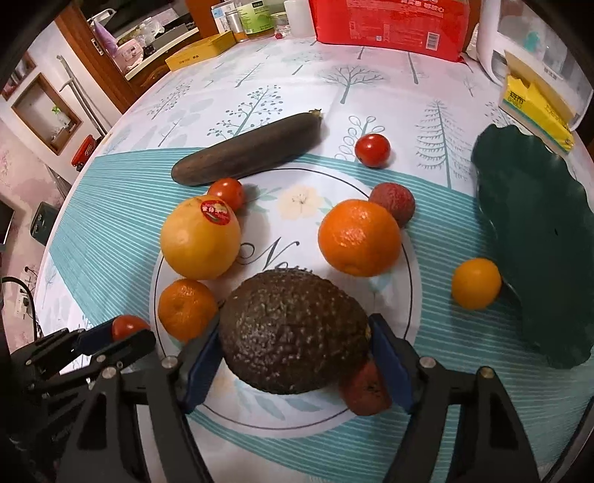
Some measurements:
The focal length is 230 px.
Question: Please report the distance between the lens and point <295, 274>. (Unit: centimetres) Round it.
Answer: about 9 cm

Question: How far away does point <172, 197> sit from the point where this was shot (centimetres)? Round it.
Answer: about 19 cm

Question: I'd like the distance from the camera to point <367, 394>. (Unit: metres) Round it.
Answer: about 0.09 m

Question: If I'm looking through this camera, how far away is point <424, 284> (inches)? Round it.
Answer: about 5 in

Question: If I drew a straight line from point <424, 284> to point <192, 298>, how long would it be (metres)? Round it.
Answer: about 0.14 m

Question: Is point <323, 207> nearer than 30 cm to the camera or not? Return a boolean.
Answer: true

